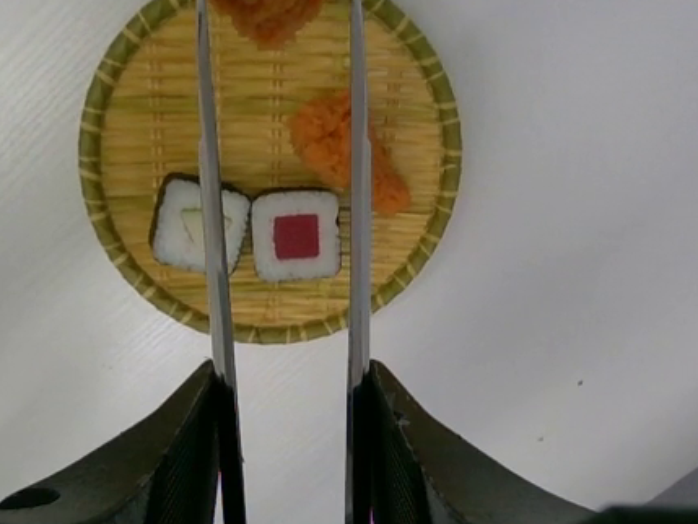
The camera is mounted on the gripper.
A string stretched from point (x=420, y=282) to point (x=594, y=109) would measure 126 mm.
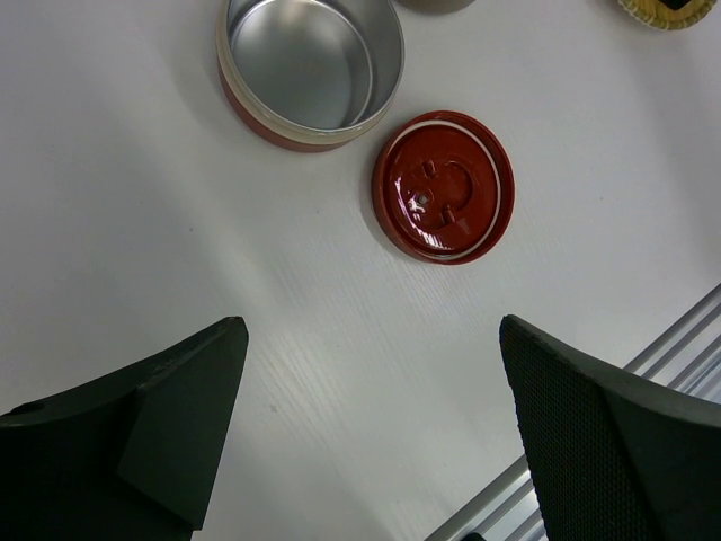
A string stretched from point (x=214, y=513) to point (x=615, y=523) would measure 287 mm.
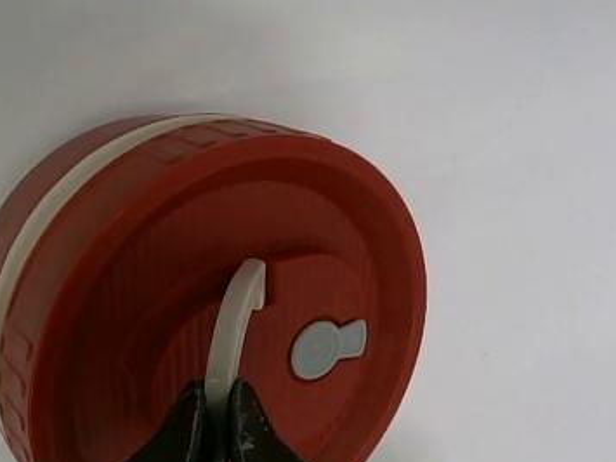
A string stretched from point (x=47, y=362) to point (x=19, y=264) would measure 25 mm.
